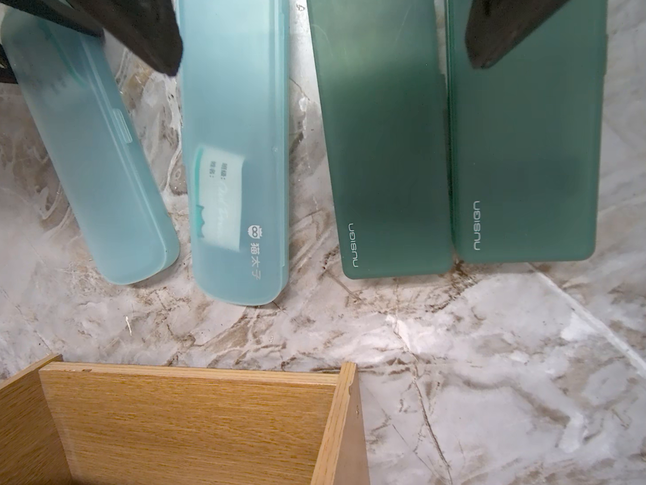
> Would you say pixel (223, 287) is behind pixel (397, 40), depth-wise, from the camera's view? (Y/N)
Y
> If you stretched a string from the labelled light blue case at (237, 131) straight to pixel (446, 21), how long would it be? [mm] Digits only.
137
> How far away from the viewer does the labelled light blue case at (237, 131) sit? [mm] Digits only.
197
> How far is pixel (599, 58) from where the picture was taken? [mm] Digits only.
137
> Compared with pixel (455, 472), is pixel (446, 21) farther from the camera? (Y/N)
N
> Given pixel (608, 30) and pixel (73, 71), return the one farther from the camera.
pixel (73, 71)
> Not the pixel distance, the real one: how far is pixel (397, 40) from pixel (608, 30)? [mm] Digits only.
113
